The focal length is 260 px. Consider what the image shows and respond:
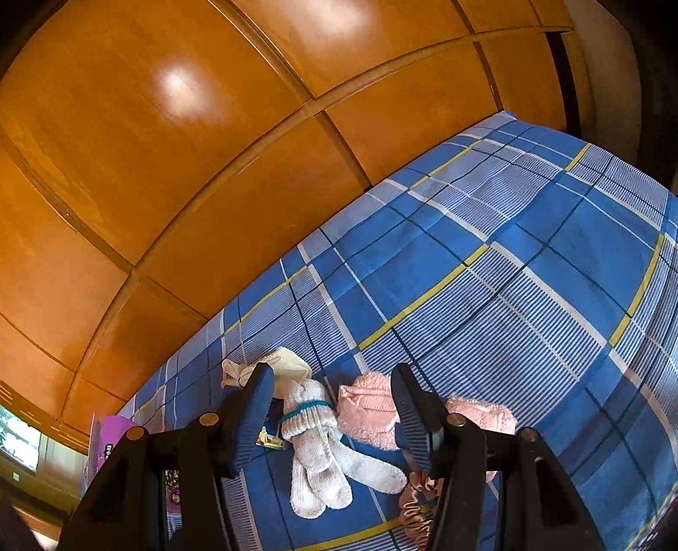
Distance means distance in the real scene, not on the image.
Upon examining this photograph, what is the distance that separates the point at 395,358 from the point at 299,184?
0.295 meters

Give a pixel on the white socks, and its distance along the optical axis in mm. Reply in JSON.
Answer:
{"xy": [325, 461], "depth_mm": 148}

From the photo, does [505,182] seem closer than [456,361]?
No

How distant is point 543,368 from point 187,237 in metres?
0.467

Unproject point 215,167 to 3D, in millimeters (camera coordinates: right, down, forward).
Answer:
(-175, -160, 327)

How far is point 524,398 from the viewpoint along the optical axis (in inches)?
5.39

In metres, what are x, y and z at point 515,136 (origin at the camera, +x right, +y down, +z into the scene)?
(0.278, -0.227, 0.303)

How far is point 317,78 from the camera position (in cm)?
30.4

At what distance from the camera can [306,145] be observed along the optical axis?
14.09 inches

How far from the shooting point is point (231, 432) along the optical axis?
65mm

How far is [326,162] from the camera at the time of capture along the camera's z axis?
1.260 ft

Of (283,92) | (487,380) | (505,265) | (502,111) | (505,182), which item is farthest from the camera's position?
(502,111)

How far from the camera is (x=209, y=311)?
0.447 metres

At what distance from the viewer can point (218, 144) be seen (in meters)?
0.311

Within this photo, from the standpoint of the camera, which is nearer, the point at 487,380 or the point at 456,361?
the point at 487,380

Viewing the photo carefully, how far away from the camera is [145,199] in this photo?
1.001 feet

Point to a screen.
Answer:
(16, 440)

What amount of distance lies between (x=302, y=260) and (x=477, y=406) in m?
0.303

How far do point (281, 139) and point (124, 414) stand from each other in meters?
0.735
